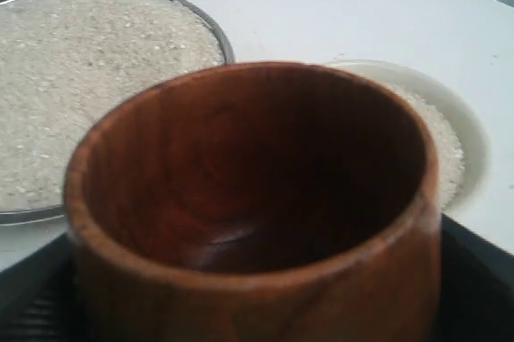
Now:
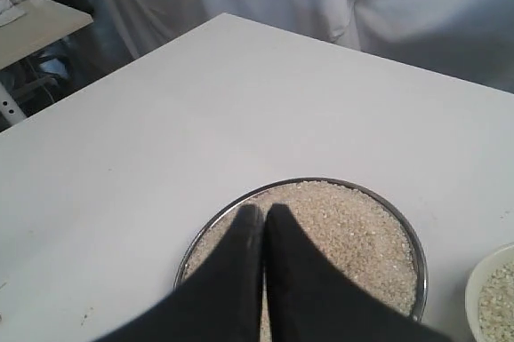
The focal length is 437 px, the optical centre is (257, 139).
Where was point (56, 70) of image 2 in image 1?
out of view
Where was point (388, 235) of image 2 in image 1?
[199, 52]
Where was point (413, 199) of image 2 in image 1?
[246, 31]
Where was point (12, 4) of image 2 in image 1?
out of view
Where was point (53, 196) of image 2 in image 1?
out of view
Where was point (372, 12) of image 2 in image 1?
out of view
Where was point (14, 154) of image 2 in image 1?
out of view
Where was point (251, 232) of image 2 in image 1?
on the gripper
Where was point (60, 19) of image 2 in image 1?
out of view
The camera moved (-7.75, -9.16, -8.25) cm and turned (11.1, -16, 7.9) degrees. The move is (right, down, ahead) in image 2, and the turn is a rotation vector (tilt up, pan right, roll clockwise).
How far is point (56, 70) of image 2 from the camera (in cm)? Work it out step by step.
In image 1: out of view, so can't triangulate
Estimated depth ≈ 350.4 cm
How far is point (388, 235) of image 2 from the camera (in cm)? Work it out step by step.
In image 1: (199, 52)
Lens distortion: small
With the camera's turn undone = (199, 52) rotated by (-11.1, 16, -7.9) degrees = (316, 138)
Shift in y = 138 − 235 = -97 px
Pixels from centre = 138 − 139 = -1 px
Depth = (focal length × move down − pixels from centre × move ahead) / shift = (437 × (-9.16) − (-1) × (-8.25)) / (-97) = (-4002.92 − 8.25) / (-97) = -4011.17 / (-97) = 41.4 cm
